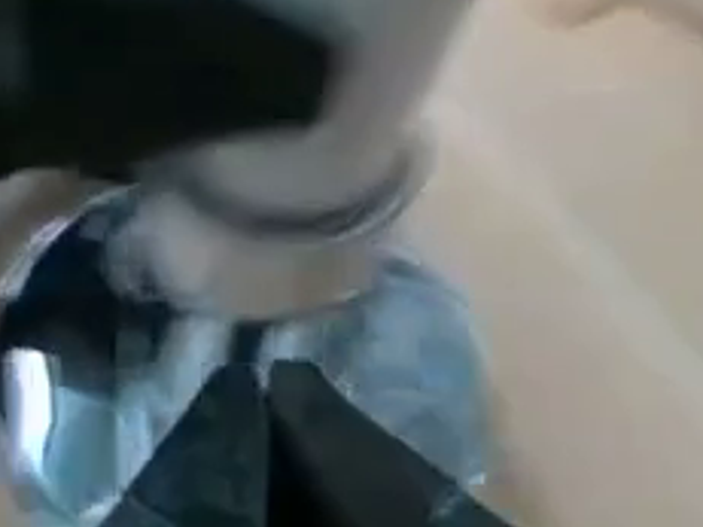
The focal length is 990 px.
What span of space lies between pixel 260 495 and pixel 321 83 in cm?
4.8

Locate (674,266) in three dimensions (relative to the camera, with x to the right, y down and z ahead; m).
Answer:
(0.069, 0.001, 0.231)

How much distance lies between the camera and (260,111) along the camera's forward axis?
4.17 inches

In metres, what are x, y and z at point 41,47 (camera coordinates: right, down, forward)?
(-0.033, -0.023, 0.100)

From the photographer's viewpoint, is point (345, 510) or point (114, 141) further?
point (114, 141)

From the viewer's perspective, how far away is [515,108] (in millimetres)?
268

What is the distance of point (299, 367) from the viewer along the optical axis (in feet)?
0.33

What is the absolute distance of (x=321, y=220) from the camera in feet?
0.42

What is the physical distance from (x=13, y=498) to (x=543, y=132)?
6.22 inches

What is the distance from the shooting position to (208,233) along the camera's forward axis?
0.13m

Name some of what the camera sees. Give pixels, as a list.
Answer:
- shiny round fitting (391, 367)

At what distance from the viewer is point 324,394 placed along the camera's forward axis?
0.306 ft

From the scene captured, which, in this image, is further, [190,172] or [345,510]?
[190,172]

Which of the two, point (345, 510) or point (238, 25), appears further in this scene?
point (238, 25)

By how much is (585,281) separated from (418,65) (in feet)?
0.43

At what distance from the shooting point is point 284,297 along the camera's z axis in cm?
14.0

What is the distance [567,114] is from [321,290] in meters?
0.14

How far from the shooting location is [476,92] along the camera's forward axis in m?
0.27
